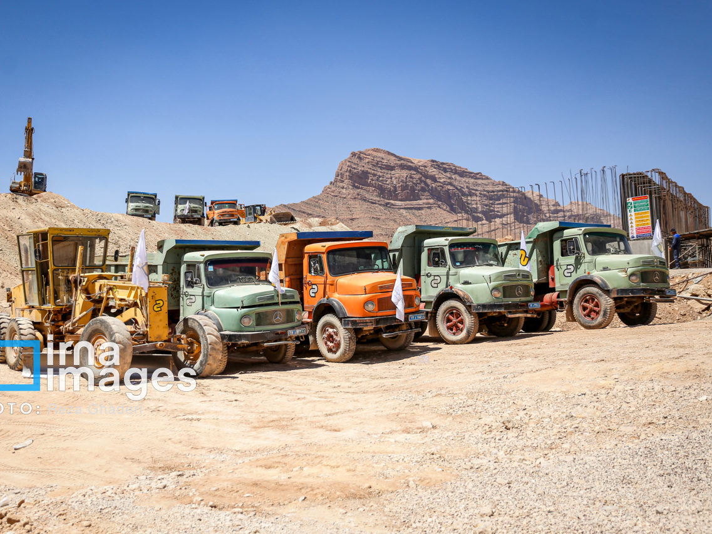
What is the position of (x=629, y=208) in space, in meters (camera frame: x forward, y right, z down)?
(29.13, 14.22, -3.06)

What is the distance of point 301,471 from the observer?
5.27 meters

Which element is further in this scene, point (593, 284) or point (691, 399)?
point (593, 284)

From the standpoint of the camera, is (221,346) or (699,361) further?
(221,346)

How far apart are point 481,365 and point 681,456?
205 inches

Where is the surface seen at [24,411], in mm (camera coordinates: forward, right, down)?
(7733, -4668, 2039)

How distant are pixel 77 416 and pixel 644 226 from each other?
28.4 m

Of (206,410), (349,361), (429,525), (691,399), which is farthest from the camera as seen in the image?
(349,361)

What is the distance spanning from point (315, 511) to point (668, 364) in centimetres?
626

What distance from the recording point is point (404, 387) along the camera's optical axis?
906 cm

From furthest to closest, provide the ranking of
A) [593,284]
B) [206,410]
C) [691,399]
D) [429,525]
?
[593,284] > [206,410] > [691,399] > [429,525]

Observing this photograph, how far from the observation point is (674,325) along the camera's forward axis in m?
13.8

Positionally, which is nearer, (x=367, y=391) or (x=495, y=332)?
(x=367, y=391)

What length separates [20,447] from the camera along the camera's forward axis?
6.06 meters

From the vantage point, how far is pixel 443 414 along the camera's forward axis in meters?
7.12

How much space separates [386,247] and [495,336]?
442cm

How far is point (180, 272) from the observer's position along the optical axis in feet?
38.9

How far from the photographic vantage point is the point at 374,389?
358 inches

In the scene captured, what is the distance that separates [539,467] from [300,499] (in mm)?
2185

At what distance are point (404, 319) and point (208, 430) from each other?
5905 millimetres

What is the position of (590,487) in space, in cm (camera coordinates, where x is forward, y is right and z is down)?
(453, 190, 179)

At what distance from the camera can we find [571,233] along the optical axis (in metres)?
15.3

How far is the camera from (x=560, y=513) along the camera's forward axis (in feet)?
13.5
